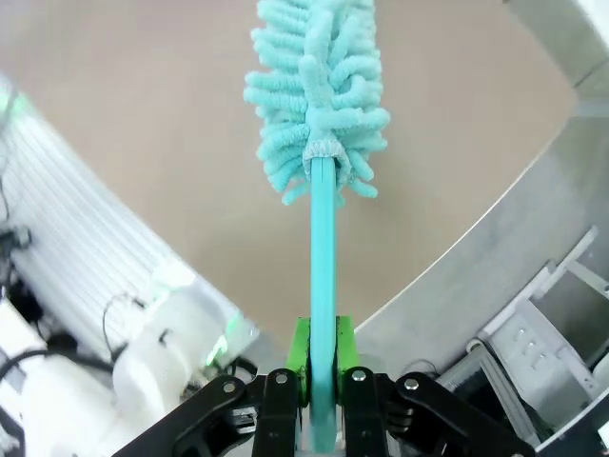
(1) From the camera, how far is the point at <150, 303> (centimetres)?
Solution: 64.6 cm
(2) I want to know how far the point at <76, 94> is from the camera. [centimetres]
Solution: 42.4 cm
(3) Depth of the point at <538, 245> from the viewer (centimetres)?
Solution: 129.8 cm
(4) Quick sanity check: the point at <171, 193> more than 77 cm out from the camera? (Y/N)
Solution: N
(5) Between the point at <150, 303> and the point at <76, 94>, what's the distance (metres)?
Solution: 0.424 m
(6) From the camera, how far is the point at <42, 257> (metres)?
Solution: 0.674 m
